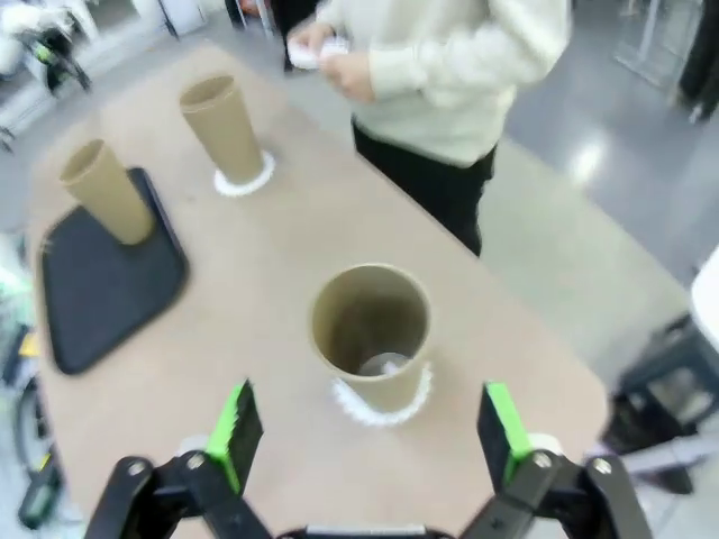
Q1. Calculate the distance from the spot at (351, 450) to the spot at (547, 301).
Options: 1.24 m | 0.45 m | 0.74 m
A1. 1.24 m

Q2. Camera distance of the spot at (142, 416)?
Options: 0.42 m | 0.13 m | 0.08 m | 0.24 m
A2. 0.42 m

Q3. Who is nearer to the camera, the spot at (165, 37) or the spot at (547, 301)?
Options: the spot at (165, 37) | the spot at (547, 301)
A3. the spot at (547, 301)

Q4. Depth to the spot at (351, 450), please.
Options: 0.38 m | 0.82 m
A4. 0.38 m

Q5. In this image, is the spot at (663, 19) over 5 m away from the camera?
Options: No | Yes
A5. No

Q6. Straight-line distance, the spot at (26, 143) to the spot at (142, 416)?
Options: 6.26 m | 9.89 m | 3.97 m
A6. 3.97 m

